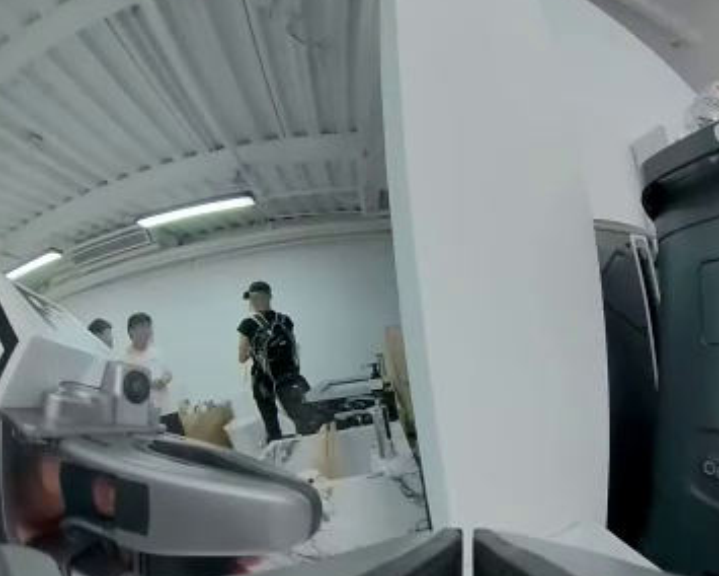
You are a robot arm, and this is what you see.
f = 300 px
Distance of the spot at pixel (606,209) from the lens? 51.8 in
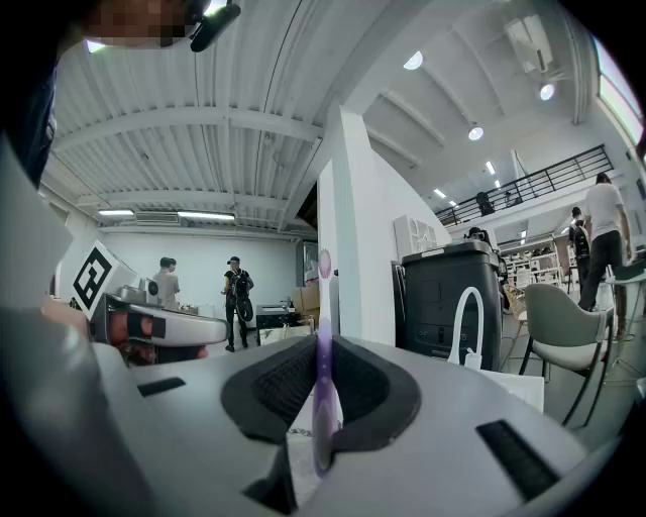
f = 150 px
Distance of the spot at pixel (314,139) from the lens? 57.7 in
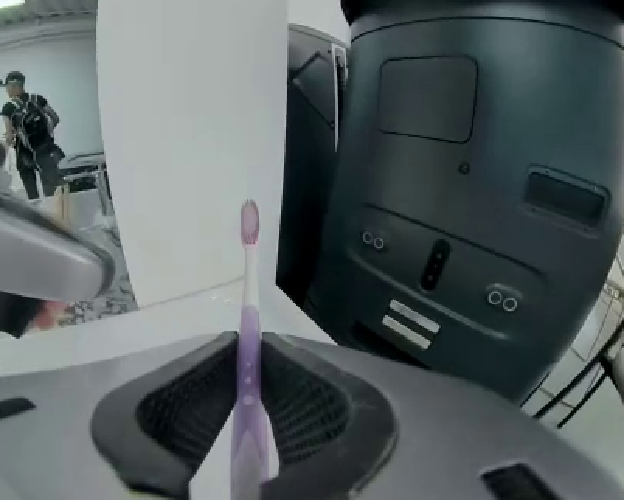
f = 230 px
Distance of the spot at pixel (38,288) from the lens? 2.4 in
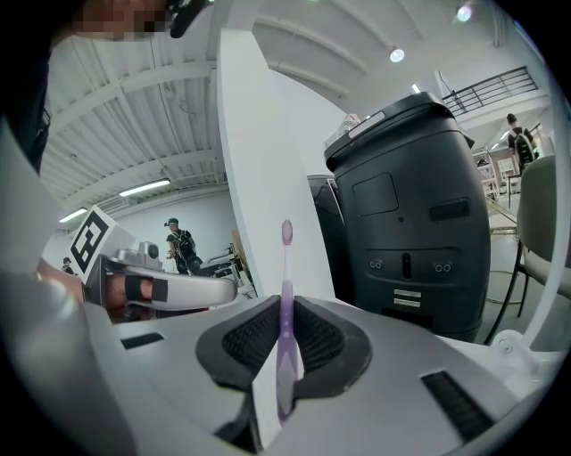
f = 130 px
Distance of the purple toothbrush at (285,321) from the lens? 3.9 in
